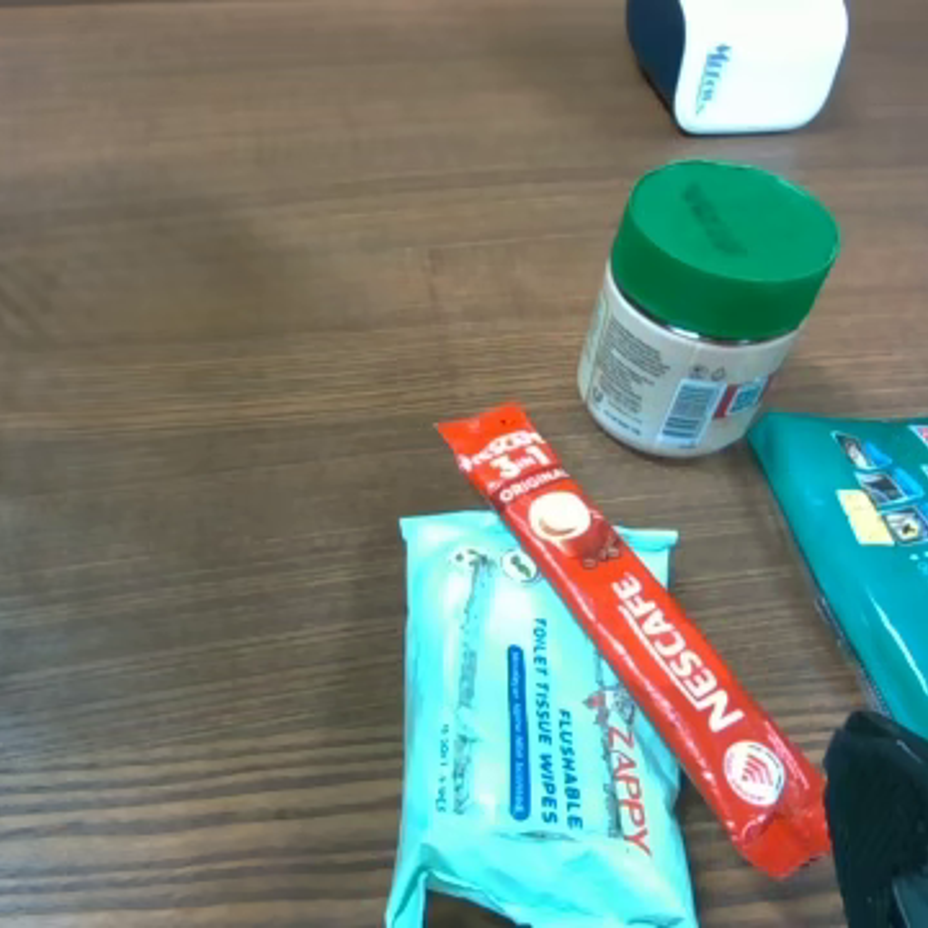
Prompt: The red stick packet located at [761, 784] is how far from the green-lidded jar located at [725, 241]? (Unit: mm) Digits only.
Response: 155

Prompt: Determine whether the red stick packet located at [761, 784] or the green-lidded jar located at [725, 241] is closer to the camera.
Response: red stick packet

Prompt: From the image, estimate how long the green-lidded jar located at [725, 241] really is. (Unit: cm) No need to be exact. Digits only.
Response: 10

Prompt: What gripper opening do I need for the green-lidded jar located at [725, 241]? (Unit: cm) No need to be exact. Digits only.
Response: 6

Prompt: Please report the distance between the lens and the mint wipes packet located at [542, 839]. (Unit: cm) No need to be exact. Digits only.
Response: 19

